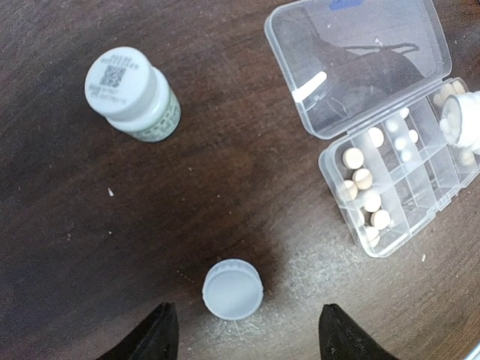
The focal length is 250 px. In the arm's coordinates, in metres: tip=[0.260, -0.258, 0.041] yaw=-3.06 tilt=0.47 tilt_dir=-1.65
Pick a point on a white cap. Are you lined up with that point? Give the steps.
White cap: pixel (232, 292)
Going straight down, the gripper lands at: (245, 298)
Gap right in the image ≈ -0.006 m
Gap up in the image ≈ 0.004 m
Image right, in the arm's axes = (cos(yaw), sin(yaw)) = (cos(-3.06), sin(-3.06)) = (-0.997, -0.082)
Image up, in the arm's axes = (-sin(yaw), cos(yaw)) = (0.082, -0.997)
Move = gap right × image right + gap up × image up = -0.006 × (-0.997, -0.082) + 0.004 × (0.082, -0.997) = (0.006, -0.003) m
Target = tip + move = (0.260, -0.258) + (0.006, -0.003) = (0.266, -0.261) m
Length of the move = √(0.006² + (-0.003)²) = 0.007 m
Lined up (within 0.02 m)? 0.007 < 0.02, so yes
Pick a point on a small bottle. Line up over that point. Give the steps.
Small bottle: pixel (127, 90)
Going straight down, the gripper lands at: (245, 298)
Gap right in the image ≈ -0.042 m
Gap up in the image ≈ 0.085 m
Image right, in the arm's axes = (cos(yaw), sin(yaw)) = (cos(-3.06), sin(-3.06)) = (-0.997, -0.082)
Image up, in the arm's axes = (-sin(yaw), cos(yaw)) = (0.082, -0.997)
Move = gap right × image right + gap up × image up = -0.042 × (-0.997, -0.082) + 0.085 × (0.082, -0.997) = (0.049, -0.081) m
Target = tip + move = (0.260, -0.258) + (0.049, -0.081) = (0.309, -0.339) m
Length of the move = √(0.049² + (-0.081)²) = 0.095 m
Lined up to begin with (within 0.02 m)? 0.095 ≥ 0.02, so no
